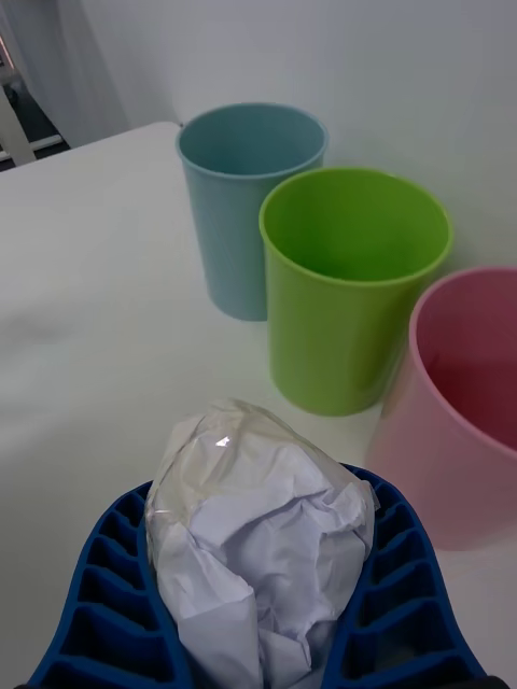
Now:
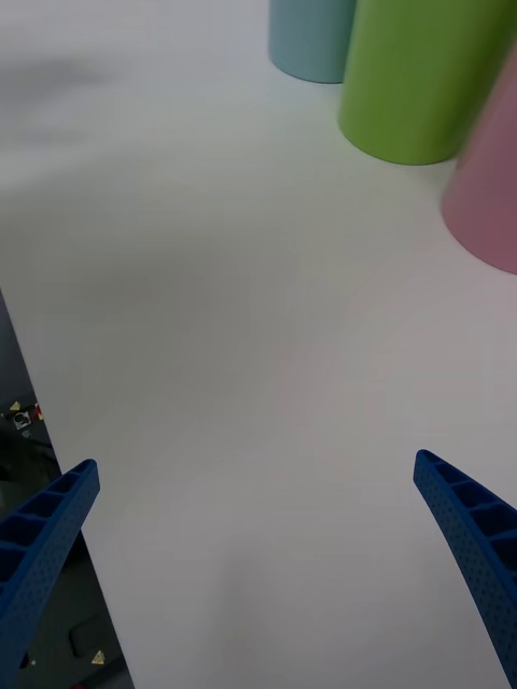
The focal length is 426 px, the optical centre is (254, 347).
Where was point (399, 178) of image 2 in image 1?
[326, 431]
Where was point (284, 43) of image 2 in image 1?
[217, 289]
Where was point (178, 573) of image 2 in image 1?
out of view
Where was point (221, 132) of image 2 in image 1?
[162, 392]
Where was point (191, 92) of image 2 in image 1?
[135, 343]
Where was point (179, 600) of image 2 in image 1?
out of view
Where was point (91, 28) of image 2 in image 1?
[48, 276]
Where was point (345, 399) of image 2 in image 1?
out of view
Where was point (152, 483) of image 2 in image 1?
out of view
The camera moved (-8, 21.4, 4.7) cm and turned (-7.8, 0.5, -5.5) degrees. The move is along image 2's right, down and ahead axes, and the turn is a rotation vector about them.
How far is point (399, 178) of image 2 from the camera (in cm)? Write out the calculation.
Match in image 1: (326, 431)
Lens distortion: small
With the camera's turn undone = (326, 431) rotated by (7.8, -0.5, 5.5) degrees = (315, 378)
Parallax in y = 378 - 178 = 200 px
Pixels from centre = 378 - 347 = 31 px
Depth = (focal length * move down - pixels from centre * move ahead) / parallax = (426 * 21.4 - 31 * 4.7) / 200 = (9116.4 - 145.7) / 200 = 8970.7 / 200 = 44.9 cm
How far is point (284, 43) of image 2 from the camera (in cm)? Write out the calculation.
Match in image 1: (217, 289)
Lens distortion: too large to triangulate
Depth by eye ≈ 51.7 cm
